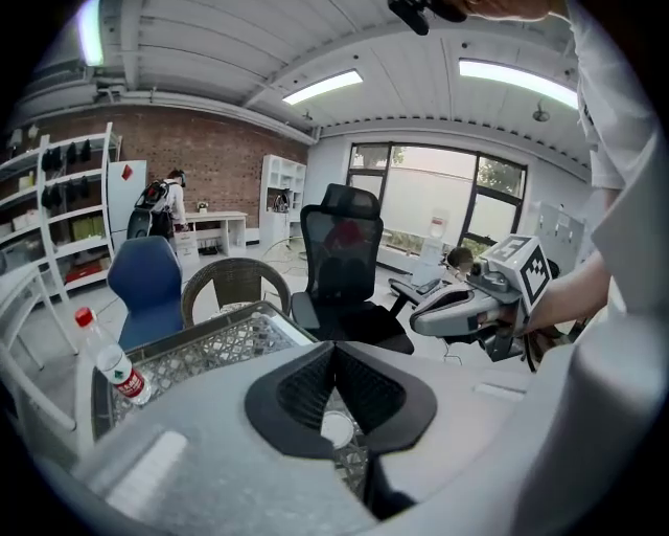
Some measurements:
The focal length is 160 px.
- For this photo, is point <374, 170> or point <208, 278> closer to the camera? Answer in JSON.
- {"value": "point <208, 278>"}
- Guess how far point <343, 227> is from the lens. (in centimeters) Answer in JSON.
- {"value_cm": 87}
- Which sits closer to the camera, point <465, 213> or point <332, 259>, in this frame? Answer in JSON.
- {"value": "point <332, 259>"}
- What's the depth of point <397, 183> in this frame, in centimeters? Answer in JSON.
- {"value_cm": 288}
